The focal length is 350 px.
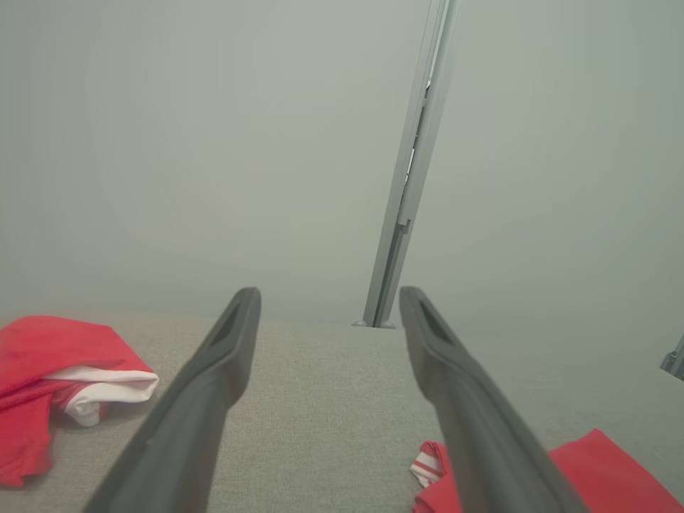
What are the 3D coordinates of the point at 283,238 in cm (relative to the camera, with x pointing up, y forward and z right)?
(3.8, 77.2, -12.8)

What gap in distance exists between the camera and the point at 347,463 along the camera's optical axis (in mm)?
284

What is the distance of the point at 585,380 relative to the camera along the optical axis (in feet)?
1.624

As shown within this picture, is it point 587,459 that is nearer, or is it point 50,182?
point 587,459

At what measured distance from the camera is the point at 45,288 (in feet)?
2.312

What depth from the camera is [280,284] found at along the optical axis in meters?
0.804

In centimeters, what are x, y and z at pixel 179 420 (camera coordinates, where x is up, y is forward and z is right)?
(-3.0, 6.5, -3.0)

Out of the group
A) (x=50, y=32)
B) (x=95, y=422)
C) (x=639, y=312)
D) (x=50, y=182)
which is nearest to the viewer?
(x=95, y=422)

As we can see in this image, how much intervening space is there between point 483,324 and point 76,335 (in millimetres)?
877

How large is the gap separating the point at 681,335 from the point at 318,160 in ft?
3.780

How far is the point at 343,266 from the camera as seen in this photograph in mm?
821

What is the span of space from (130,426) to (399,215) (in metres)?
0.656

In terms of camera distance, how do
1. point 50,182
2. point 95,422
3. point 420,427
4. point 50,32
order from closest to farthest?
point 95,422
point 420,427
point 50,32
point 50,182

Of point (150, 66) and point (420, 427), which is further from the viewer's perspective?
point (150, 66)

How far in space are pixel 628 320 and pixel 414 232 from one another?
0.680 metres

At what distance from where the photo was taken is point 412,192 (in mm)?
801

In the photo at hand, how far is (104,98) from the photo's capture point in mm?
624

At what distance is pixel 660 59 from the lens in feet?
2.527

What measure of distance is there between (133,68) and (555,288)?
106.6cm

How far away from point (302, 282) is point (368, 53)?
0.500m

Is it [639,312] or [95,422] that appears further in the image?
[639,312]

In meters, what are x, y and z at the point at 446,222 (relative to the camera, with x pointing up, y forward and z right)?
(0.078, 0.836, 0.245)

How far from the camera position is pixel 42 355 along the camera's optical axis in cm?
26.7
